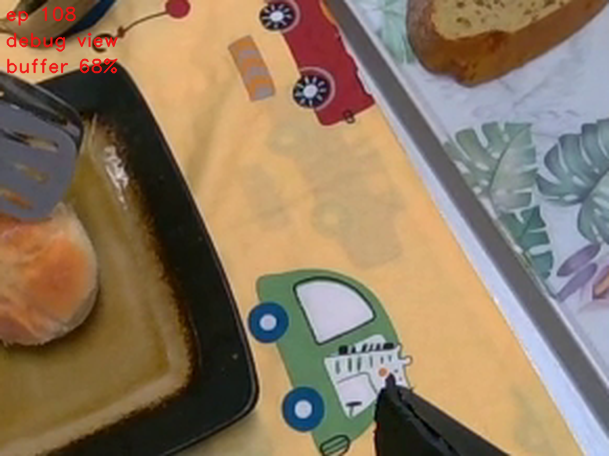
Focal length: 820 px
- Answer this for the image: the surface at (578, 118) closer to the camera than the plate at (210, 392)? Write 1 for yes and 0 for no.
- 0
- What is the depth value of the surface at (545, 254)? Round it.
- ~37 centimetres
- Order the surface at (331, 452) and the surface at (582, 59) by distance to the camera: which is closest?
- The surface at (331, 452)
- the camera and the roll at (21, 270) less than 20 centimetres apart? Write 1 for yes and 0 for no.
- 0
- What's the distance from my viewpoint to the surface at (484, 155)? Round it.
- ~40 centimetres
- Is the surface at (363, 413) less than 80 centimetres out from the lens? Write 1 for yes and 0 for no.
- 1
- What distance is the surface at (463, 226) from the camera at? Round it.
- ~38 centimetres
